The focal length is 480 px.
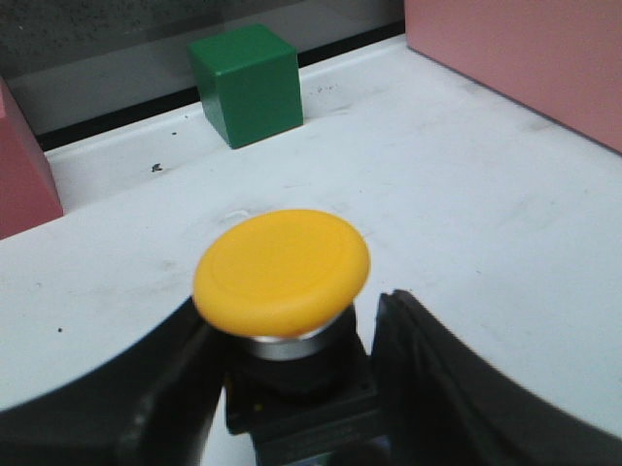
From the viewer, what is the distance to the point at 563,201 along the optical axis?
228 mm

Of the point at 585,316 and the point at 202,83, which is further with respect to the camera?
the point at 202,83

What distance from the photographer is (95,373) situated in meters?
0.08

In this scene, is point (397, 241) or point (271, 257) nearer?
point (271, 257)

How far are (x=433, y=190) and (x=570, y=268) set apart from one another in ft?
0.23

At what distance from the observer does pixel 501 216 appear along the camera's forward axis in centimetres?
22.4

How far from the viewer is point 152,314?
19.8 cm

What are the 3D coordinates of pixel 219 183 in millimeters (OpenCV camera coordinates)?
(-50, -15, 259)

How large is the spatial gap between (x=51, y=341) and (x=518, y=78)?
27.2 cm

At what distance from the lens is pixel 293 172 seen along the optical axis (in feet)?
0.86

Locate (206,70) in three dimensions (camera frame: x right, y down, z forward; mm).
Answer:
(-57, -77, 261)

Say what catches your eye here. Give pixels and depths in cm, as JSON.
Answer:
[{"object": "upright button", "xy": [281, 269], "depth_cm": 9.9}]

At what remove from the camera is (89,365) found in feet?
0.60

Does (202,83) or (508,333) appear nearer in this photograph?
(508,333)

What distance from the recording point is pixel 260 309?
9.1cm

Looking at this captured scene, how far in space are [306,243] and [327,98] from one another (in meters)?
0.23

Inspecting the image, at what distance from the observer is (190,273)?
8.38 inches
